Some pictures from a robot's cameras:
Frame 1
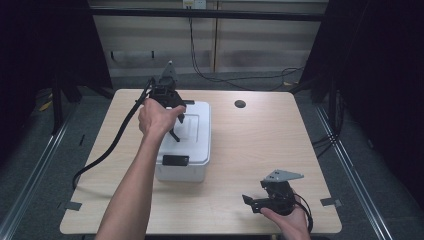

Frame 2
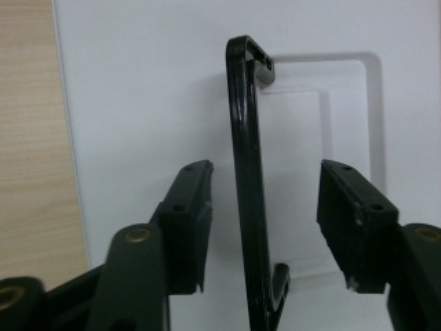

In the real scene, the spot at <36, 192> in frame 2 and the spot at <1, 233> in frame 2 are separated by 5 cm, point to point.
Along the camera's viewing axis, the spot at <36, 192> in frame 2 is 27 cm out.
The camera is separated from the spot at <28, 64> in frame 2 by 26 cm.
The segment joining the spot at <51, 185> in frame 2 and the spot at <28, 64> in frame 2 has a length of 10 cm.
